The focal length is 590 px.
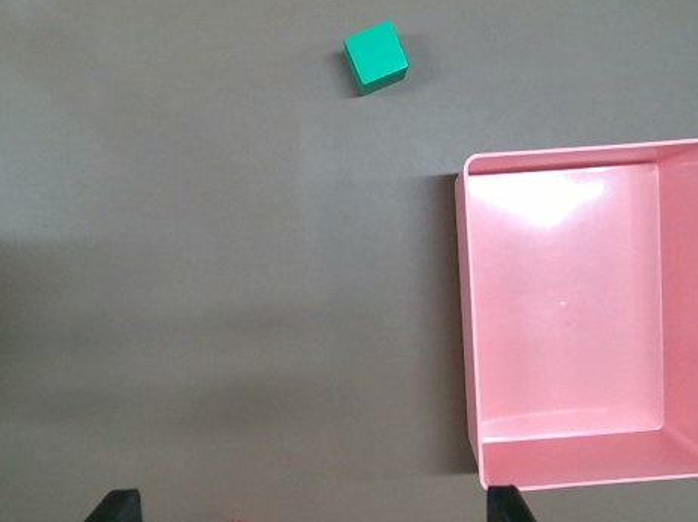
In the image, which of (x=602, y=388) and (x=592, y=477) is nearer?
(x=592, y=477)

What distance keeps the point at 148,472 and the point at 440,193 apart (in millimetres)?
450

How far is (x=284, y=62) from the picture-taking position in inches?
24.54

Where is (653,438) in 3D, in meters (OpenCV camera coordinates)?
(0.332, 0.194, 0.624)

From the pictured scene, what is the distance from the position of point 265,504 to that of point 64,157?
44.1 centimetres

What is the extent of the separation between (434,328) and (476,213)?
0.132 meters

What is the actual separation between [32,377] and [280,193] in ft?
1.129

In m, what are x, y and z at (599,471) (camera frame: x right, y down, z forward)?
(0.247, 0.208, 0.564)

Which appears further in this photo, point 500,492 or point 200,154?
point 200,154

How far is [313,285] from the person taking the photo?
63.7 centimetres

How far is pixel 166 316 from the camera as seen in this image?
64.0 centimetres

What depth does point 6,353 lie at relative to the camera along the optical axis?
2.109ft

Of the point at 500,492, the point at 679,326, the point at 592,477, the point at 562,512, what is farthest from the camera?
the point at 562,512

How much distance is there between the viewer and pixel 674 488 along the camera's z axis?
648 millimetres

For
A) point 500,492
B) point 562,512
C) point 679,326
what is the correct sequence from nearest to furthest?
1. point 500,492
2. point 679,326
3. point 562,512

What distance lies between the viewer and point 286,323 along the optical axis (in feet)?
2.098

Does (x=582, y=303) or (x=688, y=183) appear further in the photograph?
(x=582, y=303)

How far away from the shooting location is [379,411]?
2.115 ft

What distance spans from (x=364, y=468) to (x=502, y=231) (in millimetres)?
304

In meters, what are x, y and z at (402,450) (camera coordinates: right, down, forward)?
(0.060, 0.213, 0.647)

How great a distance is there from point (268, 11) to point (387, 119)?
0.168m

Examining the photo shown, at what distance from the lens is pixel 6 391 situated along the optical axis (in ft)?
2.118

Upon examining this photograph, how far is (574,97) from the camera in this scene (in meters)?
0.622
